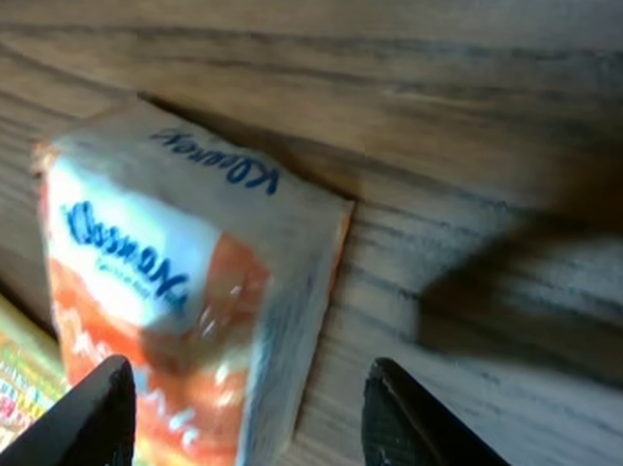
**Question:** Are my finger tips less than 6.2 centimeters off from the package seen at (193, 235)?
**Answer:** Yes

